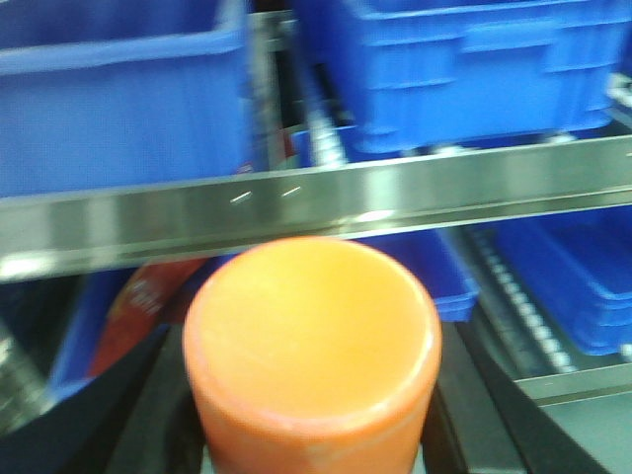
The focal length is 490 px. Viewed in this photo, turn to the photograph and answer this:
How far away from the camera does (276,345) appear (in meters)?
0.083

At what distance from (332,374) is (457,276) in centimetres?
89.8

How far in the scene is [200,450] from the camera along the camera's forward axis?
94 mm

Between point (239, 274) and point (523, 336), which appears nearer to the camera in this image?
point (239, 274)

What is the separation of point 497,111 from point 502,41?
0.090 m

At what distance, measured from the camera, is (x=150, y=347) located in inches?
3.84

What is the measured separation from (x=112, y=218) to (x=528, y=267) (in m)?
0.896

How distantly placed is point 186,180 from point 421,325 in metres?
0.475

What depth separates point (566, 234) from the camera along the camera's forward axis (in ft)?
3.653

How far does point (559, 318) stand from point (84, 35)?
1029 mm

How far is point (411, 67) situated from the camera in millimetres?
548

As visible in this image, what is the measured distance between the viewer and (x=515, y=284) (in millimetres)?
1103

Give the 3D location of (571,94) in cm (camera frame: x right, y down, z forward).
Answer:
(31.7, -14.3, 58.2)

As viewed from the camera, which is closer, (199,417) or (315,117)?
(199,417)

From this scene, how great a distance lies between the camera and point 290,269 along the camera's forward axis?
97 mm

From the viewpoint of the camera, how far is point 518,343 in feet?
3.271

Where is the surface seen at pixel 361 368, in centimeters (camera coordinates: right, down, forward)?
(0.9, 2.5, 8.0)

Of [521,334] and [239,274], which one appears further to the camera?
[521,334]

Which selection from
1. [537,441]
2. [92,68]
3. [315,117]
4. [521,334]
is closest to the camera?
[537,441]

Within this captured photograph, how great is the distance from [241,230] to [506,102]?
34.5 centimetres

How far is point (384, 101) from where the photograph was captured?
568 millimetres

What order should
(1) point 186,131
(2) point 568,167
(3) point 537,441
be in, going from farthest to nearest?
(2) point 568,167, (1) point 186,131, (3) point 537,441

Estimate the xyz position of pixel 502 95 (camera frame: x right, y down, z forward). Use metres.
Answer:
(0.231, -0.140, 0.572)
